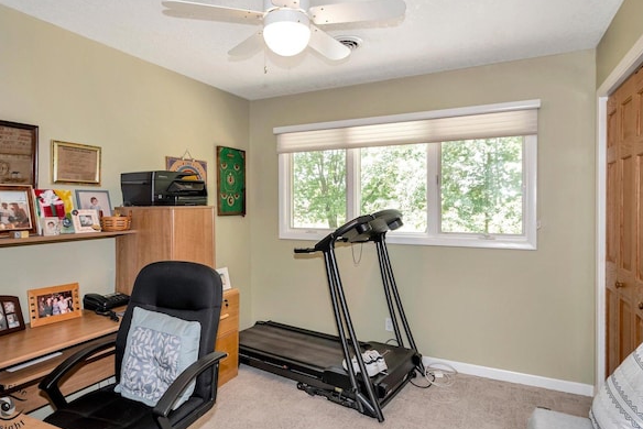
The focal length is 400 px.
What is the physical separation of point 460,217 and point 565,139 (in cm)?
94

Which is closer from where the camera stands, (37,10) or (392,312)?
(37,10)

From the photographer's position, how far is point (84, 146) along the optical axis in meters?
2.68

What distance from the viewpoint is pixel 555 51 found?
2906 mm

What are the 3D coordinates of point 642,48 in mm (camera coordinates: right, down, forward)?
(1493, -771, 1879)

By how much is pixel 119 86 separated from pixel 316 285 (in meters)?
2.38

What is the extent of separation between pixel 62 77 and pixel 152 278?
4.98 ft

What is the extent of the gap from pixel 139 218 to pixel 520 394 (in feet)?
9.90

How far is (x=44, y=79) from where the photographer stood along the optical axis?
2.44m

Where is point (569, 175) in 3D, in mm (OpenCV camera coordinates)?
(1814, -286, 2950)

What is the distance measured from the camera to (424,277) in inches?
135

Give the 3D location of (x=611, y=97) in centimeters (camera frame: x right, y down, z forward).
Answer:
(187, -75, 260)

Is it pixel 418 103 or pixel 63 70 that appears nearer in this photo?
pixel 63 70

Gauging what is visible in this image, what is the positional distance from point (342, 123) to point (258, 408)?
246 cm

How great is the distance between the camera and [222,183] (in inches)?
151

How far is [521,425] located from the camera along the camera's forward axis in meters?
2.55

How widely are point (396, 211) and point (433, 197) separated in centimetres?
60

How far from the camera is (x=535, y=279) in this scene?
3065mm

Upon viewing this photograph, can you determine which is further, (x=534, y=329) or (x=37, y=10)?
(x=534, y=329)

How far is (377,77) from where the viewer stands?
350cm

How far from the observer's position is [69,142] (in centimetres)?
260
